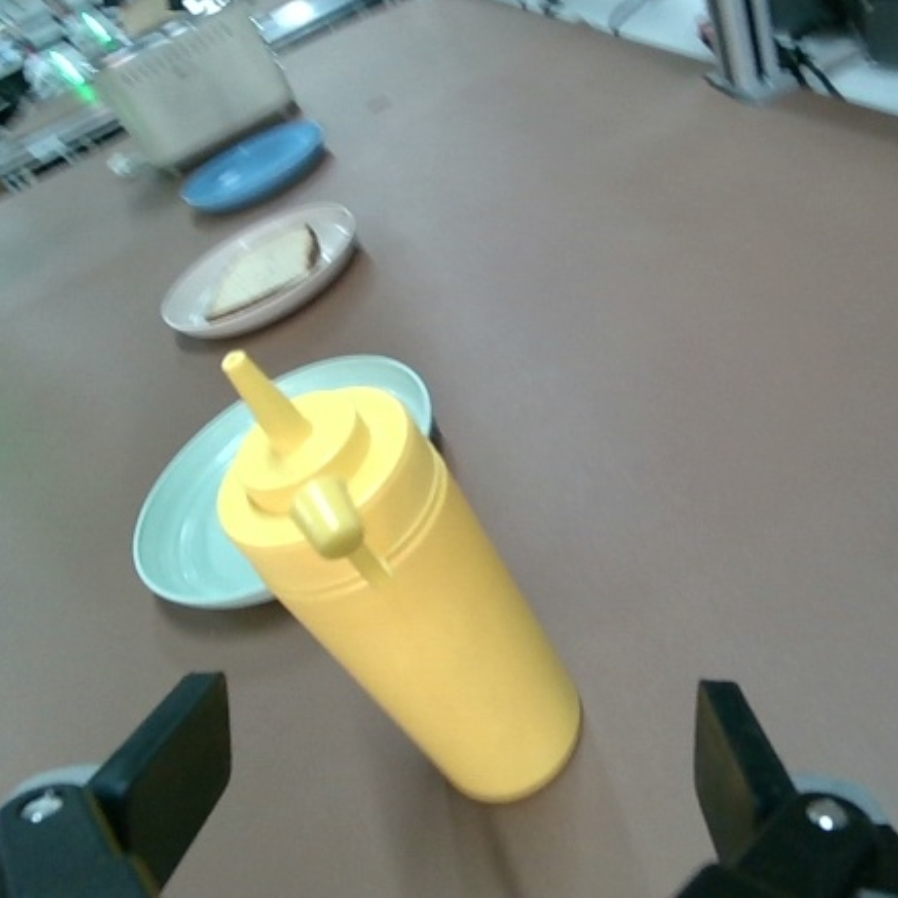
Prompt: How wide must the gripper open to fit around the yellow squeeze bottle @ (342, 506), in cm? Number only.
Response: 5.9

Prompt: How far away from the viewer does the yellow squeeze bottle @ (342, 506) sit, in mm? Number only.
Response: 204

